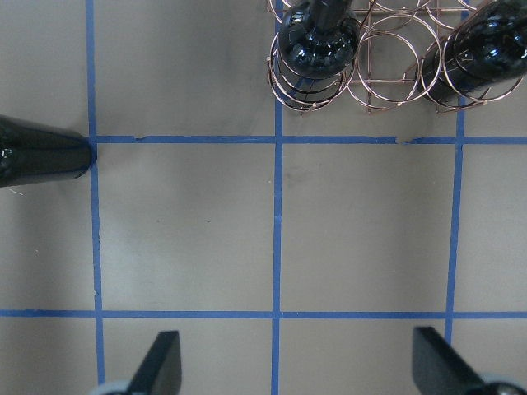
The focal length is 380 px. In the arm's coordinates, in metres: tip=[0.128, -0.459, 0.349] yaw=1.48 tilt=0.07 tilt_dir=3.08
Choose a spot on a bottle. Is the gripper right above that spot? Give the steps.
Bottle: pixel (37, 152)
Where the gripper would land: (275, 229)
Error right in the image ≈ -0.239 m
Error up in the image ≈ 0.099 m
Image right, in the arm's axes = (cos(yaw), sin(yaw)) = (cos(1.48), sin(1.48)) = (0.091, 0.996)
Image up, in the arm's axes = (-sin(yaw), cos(yaw)) = (-0.996, 0.091)
Move = error right × image right + error up × image up = -0.239 × (0.091, 0.996) + 0.099 × (-0.996, 0.091) = (-0.120, -0.229) m
New position = tip + move = (0.128, -0.459) + (-0.120, -0.229) = (0.008, -0.688) m
Length of the move = √((-0.120)² + (-0.229)²) = 0.259 m
Lined up (within 0.02 m)? 0.259 ≥ 0.02, so no
